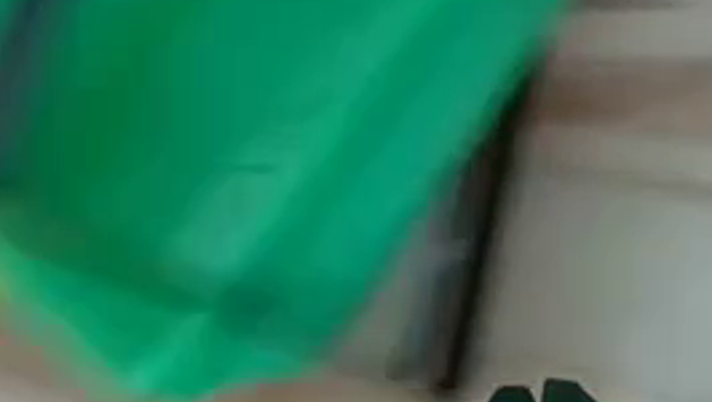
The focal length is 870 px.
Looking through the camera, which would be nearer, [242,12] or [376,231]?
[376,231]

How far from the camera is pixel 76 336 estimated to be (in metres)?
0.175

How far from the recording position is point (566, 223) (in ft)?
0.883

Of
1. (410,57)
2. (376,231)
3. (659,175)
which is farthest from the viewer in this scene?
(659,175)

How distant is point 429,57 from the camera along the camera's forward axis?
0.199 meters

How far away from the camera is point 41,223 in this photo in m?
0.248

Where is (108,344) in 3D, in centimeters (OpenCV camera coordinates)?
(-4.8, 2.9, 17.5)

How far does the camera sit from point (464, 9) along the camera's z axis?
0.200m

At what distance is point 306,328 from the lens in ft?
0.724

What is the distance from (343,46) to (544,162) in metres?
0.074

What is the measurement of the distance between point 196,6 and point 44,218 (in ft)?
0.256

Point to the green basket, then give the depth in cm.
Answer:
(269, 84), 27.9 cm

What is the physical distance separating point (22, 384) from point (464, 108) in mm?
203

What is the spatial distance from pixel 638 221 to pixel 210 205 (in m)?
0.131

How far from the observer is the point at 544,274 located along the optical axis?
0.867ft

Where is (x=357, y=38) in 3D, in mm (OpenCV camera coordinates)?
(1, -50, 277)

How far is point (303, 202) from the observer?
0.186 meters

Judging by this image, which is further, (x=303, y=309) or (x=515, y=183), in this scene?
(x=515, y=183)
